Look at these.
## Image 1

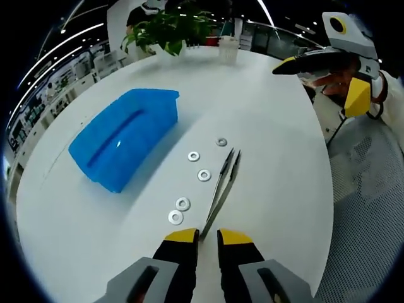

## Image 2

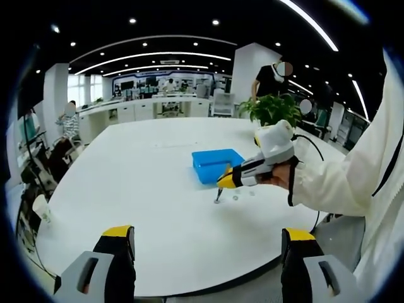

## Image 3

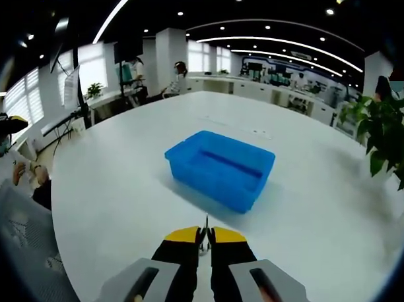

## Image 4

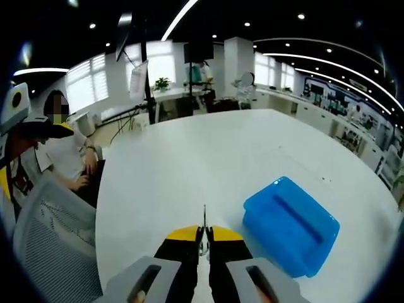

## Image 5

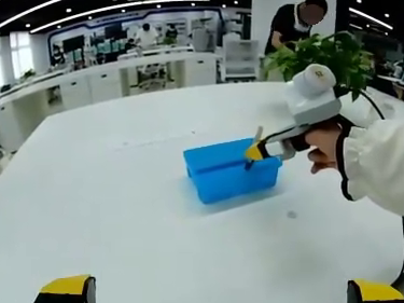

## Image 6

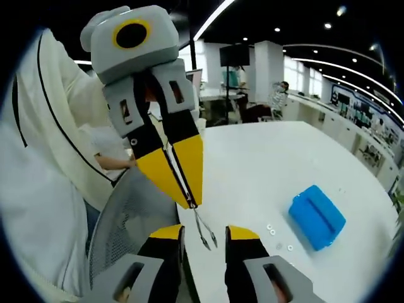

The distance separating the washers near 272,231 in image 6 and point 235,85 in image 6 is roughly 181.2 cm.
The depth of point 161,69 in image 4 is 326.0 cm.
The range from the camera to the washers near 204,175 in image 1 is 15.8 cm.
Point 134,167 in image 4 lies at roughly 35.0 cm from the camera.
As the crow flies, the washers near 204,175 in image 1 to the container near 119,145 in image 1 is 10.3 cm.
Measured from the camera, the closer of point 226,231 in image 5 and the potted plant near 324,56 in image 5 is point 226,231 in image 5.
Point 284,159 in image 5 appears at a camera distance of 33.5 cm.
